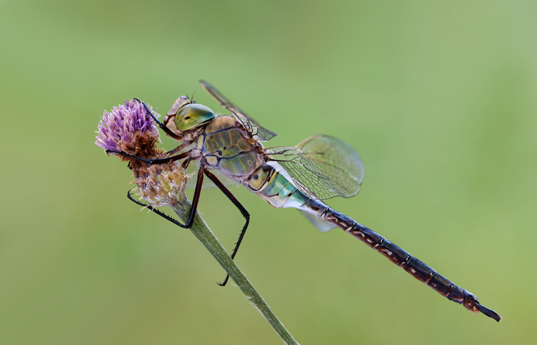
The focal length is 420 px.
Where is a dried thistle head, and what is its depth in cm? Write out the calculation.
Position in the image: (142, 145)
Endpoints: (112, 108), (177, 203)
Size in pixels = sqrt((177 - 112)^2 + (203 - 108)^2) = 115 px
Physical size: about 2.0 cm
Distance from the camera = focal length * physical size / size in pixels = 420 * 2.0 / 115 = 7.3 cm
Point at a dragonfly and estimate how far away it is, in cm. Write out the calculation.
Position in the image: (280, 177)
Endpoints: (135, 99), (500, 316)
Size in pixels = sqrt((500 - 135)^2 + (316 - 99)^2) = 425 px
Physical size: about 7.9 cm
Distance from the camera = focal length * physical size / size in pixels = 420 * 7.9 / 425 = 7.8 cm
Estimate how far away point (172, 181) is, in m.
0.071
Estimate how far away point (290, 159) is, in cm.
8.1
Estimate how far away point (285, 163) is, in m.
0.080
